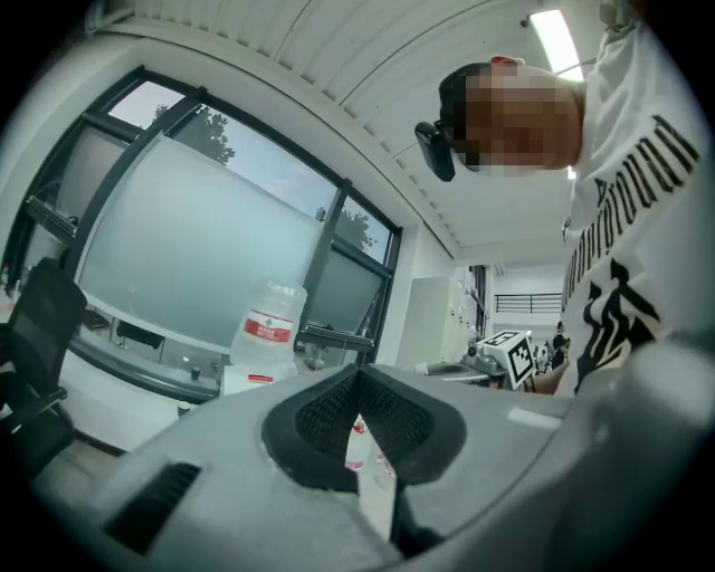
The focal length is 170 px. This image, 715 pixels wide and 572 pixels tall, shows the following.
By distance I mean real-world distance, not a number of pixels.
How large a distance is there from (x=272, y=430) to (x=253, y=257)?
1.32m

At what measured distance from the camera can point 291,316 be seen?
705mm

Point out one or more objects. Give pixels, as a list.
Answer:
- water jug [269, 327]
- big window [191, 247]

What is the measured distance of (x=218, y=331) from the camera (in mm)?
945

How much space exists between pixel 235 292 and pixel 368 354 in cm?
140.7

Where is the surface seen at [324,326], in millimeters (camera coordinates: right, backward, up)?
(-311, -1548, -416)

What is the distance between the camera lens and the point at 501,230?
1.94 metres

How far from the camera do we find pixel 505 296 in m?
6.11

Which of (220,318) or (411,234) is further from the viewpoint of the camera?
(411,234)

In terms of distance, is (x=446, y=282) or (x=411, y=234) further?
(x=411, y=234)

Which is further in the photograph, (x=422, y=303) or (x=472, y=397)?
(x=422, y=303)

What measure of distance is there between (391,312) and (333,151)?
1718mm

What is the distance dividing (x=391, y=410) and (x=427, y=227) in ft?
7.94

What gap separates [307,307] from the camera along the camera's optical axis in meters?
1.29

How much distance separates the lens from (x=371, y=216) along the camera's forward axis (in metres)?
1.98

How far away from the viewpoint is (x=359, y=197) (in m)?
1.79

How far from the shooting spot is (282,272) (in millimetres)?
1254

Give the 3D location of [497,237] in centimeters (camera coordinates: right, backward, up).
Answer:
(213.5, -208.6, 69.4)
